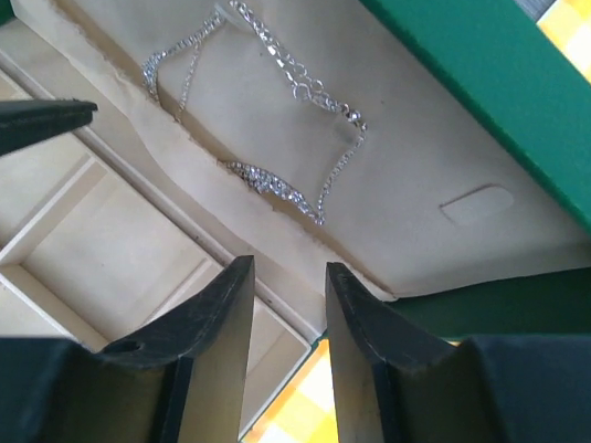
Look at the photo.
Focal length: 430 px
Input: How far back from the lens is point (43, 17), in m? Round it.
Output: 0.18
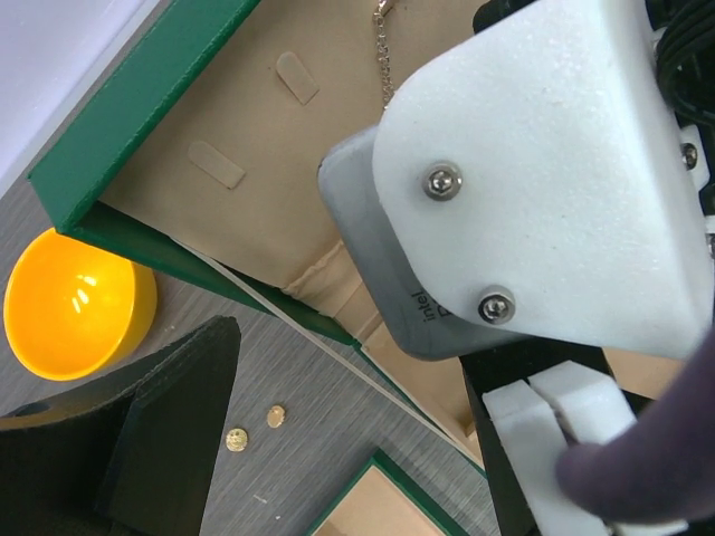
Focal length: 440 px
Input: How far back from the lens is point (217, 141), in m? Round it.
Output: 0.14
